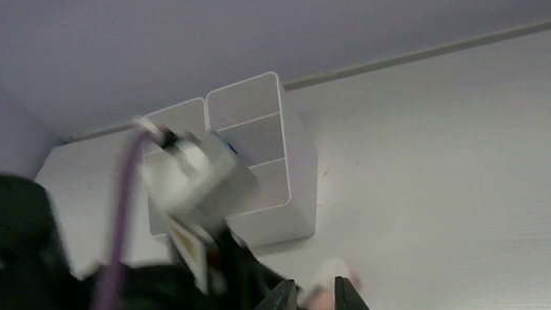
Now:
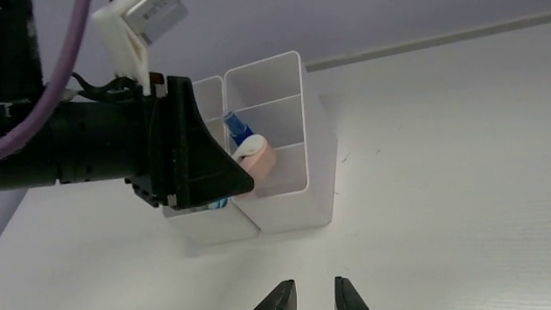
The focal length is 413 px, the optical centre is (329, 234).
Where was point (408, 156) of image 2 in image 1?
[386, 167]
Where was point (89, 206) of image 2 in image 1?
[75, 228]
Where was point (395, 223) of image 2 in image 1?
[375, 231]
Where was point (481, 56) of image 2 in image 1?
[451, 71]
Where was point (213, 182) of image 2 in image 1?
moved
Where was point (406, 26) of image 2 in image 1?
[380, 44]
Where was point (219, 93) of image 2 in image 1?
[201, 113]
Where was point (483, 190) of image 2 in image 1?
[458, 197]
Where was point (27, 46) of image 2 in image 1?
moved
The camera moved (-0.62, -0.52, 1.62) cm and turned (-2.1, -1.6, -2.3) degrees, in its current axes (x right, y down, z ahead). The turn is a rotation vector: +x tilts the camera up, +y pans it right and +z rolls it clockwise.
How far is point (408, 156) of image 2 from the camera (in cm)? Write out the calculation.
In image 1: (386, 167)
Lens distortion: small
Corrected for the turn = (386, 167) rotated by (2.1, 1.6, 2.3) degrees = (401, 154)
Shift in x = 401 - 408 = -7 px, too small to triangulate
Estimated depth ≈ 49.2 cm
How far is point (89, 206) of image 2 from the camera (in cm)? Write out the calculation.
In image 1: (75, 228)
Lens distortion: small
Corrected for the turn = (75, 228) rotated by (2.1, 1.6, 2.3) degrees = (91, 203)
Shift in y = 203 - 206 = -3 px, too small to triangulate
Estimated depth ≈ 67.3 cm
